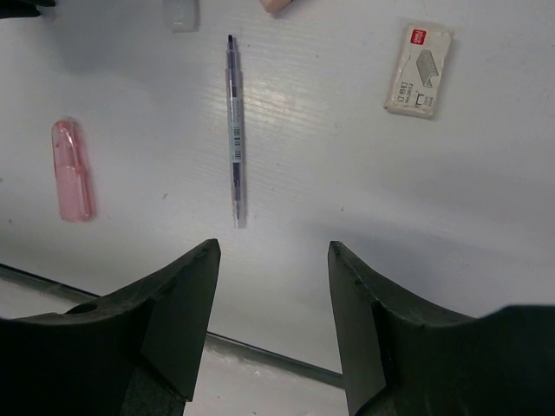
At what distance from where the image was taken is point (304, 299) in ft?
0.913

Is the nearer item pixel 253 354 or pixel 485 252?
pixel 485 252

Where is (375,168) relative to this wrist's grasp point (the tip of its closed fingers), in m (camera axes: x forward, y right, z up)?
(0.101, 0.072, 0.046)

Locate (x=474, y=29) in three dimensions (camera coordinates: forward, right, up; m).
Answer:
(0.223, 0.126, 0.117)

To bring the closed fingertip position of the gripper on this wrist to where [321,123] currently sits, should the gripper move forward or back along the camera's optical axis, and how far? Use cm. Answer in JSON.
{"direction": "forward", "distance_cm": 10.2}

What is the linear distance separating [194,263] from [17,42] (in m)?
0.298

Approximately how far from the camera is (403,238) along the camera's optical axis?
0.839 feet

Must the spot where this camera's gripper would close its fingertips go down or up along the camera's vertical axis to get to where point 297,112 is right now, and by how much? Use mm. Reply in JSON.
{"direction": "up", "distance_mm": 88}

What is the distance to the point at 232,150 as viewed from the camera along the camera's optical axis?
10.27 inches

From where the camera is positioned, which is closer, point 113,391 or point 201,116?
point 113,391

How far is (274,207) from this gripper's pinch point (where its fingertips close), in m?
0.121

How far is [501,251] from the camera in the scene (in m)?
0.245

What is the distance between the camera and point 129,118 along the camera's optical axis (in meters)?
0.276

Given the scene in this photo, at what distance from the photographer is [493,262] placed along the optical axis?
0.247 m

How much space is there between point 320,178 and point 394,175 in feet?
0.177

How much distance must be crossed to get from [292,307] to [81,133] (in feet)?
0.756

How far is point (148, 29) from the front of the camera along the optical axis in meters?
0.260

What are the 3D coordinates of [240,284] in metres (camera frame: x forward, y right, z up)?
(0.286, -0.037, -0.066)

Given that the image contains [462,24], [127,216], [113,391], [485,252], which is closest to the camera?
[113,391]

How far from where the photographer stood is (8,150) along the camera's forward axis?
0.301 meters

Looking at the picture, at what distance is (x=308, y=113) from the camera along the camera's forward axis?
0.824 ft

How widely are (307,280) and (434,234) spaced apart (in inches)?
4.06

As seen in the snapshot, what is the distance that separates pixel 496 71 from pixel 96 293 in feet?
1.214

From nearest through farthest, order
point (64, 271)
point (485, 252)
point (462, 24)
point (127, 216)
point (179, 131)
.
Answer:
point (462, 24)
point (485, 252)
point (179, 131)
point (127, 216)
point (64, 271)

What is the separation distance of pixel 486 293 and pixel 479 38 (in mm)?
181

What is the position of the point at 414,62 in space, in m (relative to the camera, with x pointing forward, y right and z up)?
(0.219, 0.084, 0.093)

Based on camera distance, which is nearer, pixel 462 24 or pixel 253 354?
pixel 462 24
